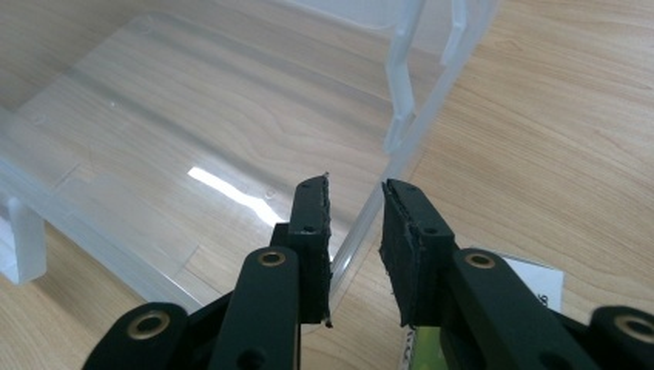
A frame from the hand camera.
| front-most of the white-and-green printed card @ (543,282), the spot at pixel (116,142) | the white-and-green printed card @ (543,282) |
| d(the spot at pixel (116,142), the white-and-green printed card @ (543,282)) | 12 inches |
| the spot at pixel (323,151)–the spot at pixel (421,174) distance | 3 inches |
